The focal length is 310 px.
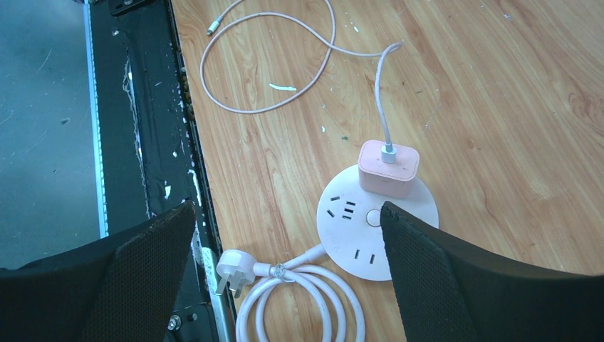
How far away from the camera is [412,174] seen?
0.712 feet

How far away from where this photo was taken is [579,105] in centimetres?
27.1

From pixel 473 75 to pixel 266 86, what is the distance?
0.711ft

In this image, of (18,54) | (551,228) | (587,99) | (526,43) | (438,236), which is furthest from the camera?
(18,54)

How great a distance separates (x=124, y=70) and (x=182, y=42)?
8.9 cm

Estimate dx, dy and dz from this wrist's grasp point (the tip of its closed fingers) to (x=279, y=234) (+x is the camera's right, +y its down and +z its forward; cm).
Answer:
(-1.3, 4.4, 15.3)

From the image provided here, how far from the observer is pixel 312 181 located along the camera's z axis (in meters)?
0.309

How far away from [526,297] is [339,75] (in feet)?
1.010

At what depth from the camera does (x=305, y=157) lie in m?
0.318

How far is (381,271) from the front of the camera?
9.62 inches

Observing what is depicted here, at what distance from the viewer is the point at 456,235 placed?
0.871 ft

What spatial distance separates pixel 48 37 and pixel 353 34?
464mm

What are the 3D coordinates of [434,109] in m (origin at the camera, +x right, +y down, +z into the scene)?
(0.133, -0.059, 0.300)

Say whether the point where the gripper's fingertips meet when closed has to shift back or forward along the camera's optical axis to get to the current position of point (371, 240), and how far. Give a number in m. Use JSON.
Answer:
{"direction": "forward", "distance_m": 0.104}

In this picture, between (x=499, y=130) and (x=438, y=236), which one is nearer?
(x=438, y=236)

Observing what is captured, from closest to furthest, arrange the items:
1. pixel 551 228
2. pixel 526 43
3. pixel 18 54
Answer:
pixel 551 228, pixel 526 43, pixel 18 54

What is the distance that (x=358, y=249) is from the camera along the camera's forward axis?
25.3cm

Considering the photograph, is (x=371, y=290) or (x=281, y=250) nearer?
(x=371, y=290)

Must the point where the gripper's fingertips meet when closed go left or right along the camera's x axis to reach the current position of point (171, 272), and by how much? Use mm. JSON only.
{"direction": "left", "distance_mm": 44}

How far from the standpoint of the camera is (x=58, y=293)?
0.064m

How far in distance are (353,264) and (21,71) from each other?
555mm

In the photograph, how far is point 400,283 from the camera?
0.119 metres

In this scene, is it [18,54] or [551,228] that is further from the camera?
[18,54]

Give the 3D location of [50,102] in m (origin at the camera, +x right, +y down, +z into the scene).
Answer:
(-0.349, -0.093, 0.425)

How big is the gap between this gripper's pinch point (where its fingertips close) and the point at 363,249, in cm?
12.8

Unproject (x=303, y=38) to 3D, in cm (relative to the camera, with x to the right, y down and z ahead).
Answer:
(0.4, -15.4, 35.9)

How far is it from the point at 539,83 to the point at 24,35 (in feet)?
2.298
